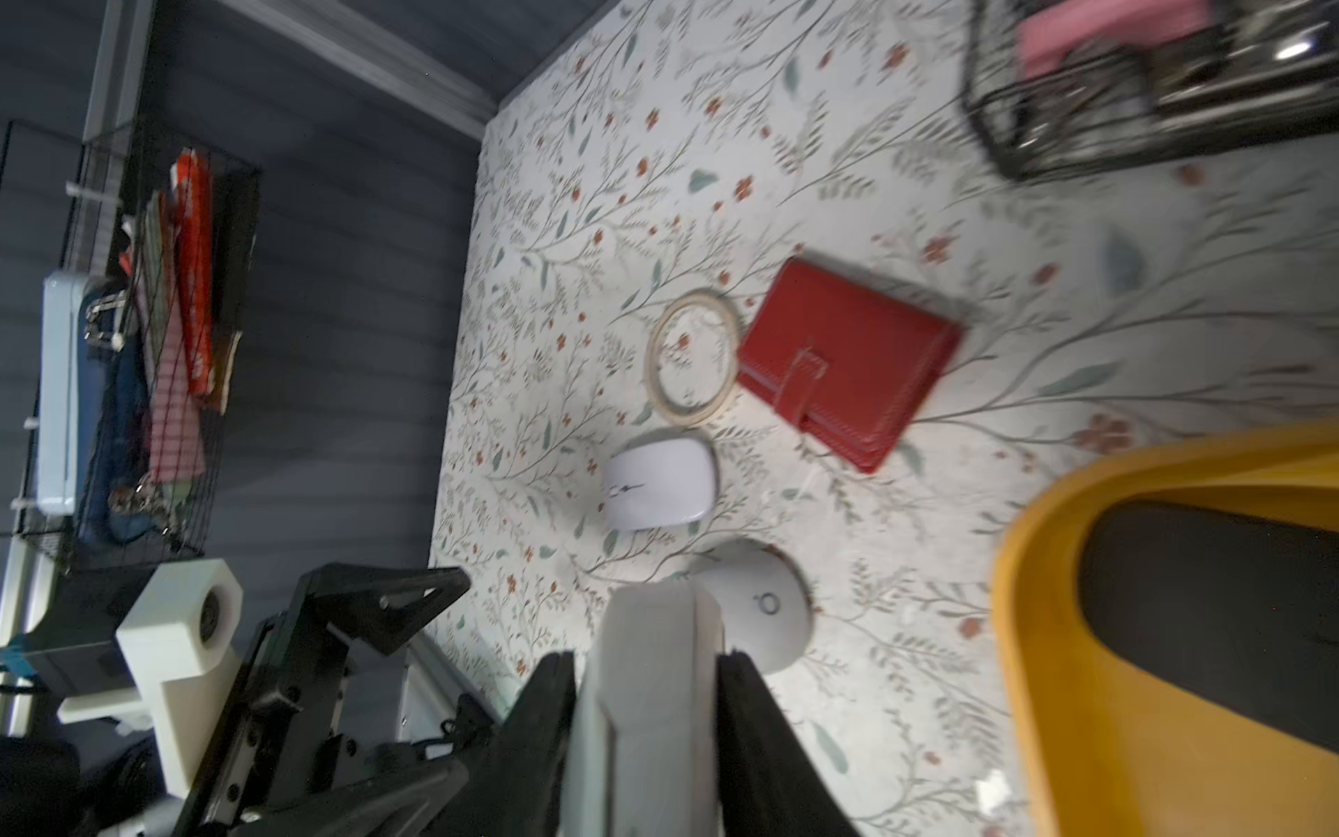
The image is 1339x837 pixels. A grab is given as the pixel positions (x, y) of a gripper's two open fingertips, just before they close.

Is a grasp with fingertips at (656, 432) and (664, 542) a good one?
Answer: Yes

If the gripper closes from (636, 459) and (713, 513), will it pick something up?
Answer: No

